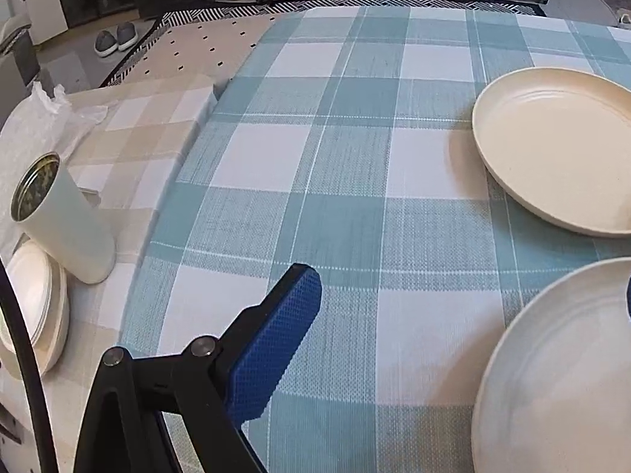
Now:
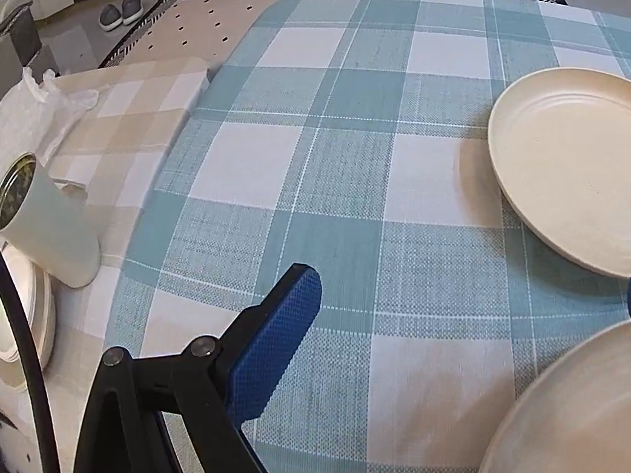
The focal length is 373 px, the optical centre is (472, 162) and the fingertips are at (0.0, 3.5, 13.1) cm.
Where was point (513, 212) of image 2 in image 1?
[498, 186]
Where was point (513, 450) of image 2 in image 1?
[506, 389]
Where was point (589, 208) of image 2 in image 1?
[565, 181]
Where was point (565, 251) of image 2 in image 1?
[547, 215]
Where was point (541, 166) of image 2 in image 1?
[520, 149]
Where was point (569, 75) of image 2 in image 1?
[542, 74]
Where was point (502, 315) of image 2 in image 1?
[491, 270]
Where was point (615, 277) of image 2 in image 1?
[592, 234]
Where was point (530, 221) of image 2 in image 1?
[514, 193]
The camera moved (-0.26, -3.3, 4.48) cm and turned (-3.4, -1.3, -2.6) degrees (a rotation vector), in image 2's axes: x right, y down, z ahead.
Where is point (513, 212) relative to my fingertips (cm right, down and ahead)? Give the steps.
Match in image 1: (498, 186)
Lens distortion: small
Without the rotation = (498, 186) rotated by (3.4, 1.3, 2.6) degrees = (506, 165)
Parallax in y = 165 − 212 = -47 px
Pixels from centre = 165 − 162 = 3 px
Depth = (focal length × move down − pixels from centre × move ahead) ÷ parallax = (373 × (-3.3) − 3 × 4.48) ÷ (-47) = (-1230.9 − 13.44) ÷ (-47) = -1244.34 ÷ (-47) = 26.5 cm
Right of the camera = (x − centre x) × depth ÷ focal length = (513 − 472) × 26.5 ÷ 373 = 2.9 cm
Down from the camera = (y − centre y) × depth ÷ focal length = (212 − 162) × 26.5 ÷ 373 = 3.6 cm
Offset = (right, down, depth) − fingertips = (2.9, 3.6, 26.5) − (0.0, 3.5, 13.1) = (2.9, 0.1, 13.4) cm
Would closing now pinch that exact spot? no
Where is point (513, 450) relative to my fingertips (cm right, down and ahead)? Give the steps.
Match in image 1: (506, 389)
Lens distortion: too large to triangulate
Estimated depth ≈ 14.4 cm
Right of the camera ≈ 2.0 cm
Down from the camera ≈ 14.4 cm
Offset = (right, down, depth) − fingertips = (2.0, 14.4, 14.4) − (0.0, 3.5, 13.1) = (2.0, 10.9, 1.3) cm
Would closing now pinch that exact spot? no
